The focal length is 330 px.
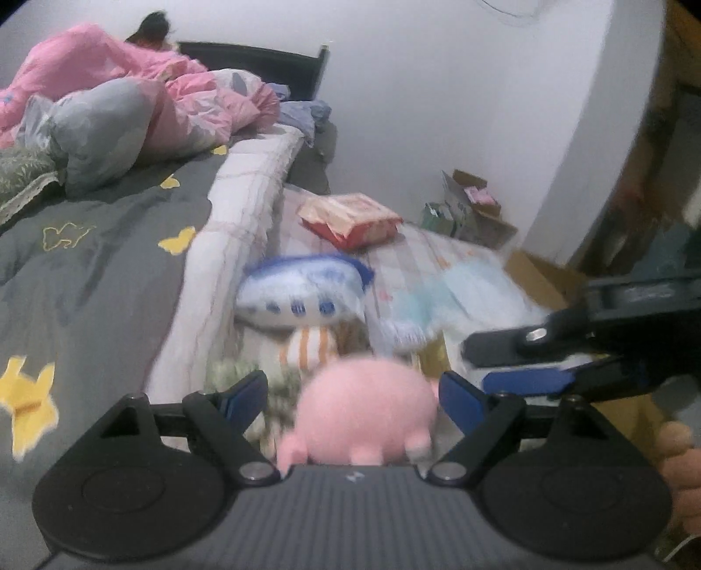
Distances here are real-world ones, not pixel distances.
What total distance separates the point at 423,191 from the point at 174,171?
1764 mm

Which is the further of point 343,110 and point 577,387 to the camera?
point 343,110

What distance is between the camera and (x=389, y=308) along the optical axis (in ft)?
1.401

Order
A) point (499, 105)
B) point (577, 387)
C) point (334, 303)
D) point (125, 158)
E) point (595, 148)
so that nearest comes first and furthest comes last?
point (577, 387), point (334, 303), point (125, 158), point (595, 148), point (499, 105)

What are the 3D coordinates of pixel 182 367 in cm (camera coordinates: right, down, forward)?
(-11.8, 4.6, 19.6)

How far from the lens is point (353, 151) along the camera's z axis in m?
1.849

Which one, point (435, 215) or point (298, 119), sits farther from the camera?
point (435, 215)

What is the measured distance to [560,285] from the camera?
504 mm

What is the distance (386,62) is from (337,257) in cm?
181.5

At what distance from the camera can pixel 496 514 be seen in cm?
4.4

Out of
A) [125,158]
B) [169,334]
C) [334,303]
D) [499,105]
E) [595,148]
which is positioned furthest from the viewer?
[499,105]

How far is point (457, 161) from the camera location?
190.4cm

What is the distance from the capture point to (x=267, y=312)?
294 millimetres

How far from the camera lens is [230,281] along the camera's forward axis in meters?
0.294

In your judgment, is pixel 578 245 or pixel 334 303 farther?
pixel 578 245

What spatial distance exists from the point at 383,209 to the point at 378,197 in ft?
4.958

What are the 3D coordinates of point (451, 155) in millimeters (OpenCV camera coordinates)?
(611, -916, 1884)

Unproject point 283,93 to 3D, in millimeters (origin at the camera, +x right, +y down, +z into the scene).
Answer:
(-383, -1097, 1463)

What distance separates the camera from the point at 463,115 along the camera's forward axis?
172.8 centimetres

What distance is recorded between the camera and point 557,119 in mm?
1362

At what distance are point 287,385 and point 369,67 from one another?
6.343 feet

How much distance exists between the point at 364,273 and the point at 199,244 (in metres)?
0.173

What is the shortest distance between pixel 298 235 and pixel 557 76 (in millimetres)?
1990
